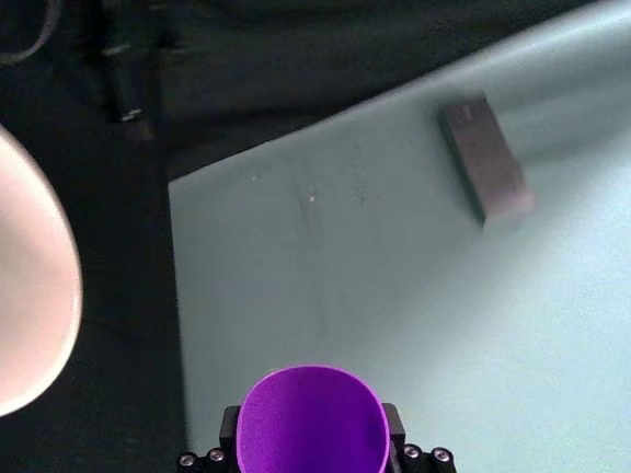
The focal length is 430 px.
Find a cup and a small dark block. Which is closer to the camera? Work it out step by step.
Cup: pixel (311, 440), depth ≈ 16.9 cm
Small dark block: pixel (484, 159), depth ≈ 79.0 cm
Compare the depths: 16.9 < 79.0
Closer to the camera: cup
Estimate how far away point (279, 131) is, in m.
0.843
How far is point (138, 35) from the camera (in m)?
0.294
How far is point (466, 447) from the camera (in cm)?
66.5
